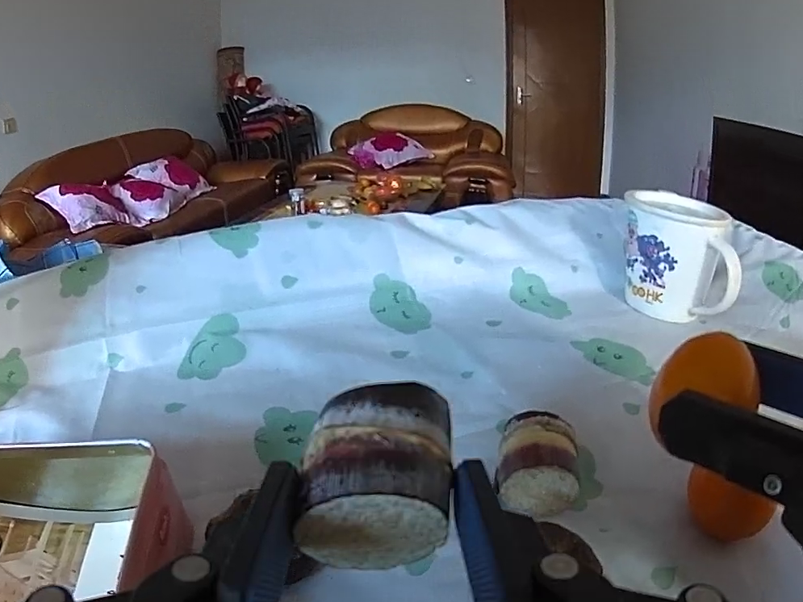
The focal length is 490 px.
the dark cut roll, width
In cm, please.
3.5 cm
I want to know how far the dark cut roll is from the camera. In cm, please.
10.4 cm
